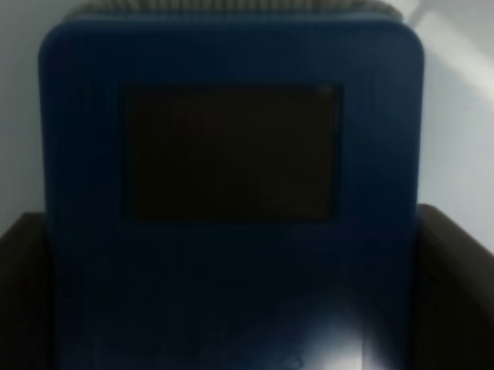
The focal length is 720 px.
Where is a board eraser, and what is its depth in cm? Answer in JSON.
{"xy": [230, 166], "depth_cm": 10.5}
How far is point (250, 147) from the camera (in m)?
0.104
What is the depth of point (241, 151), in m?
0.104
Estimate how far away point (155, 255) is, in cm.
10.6
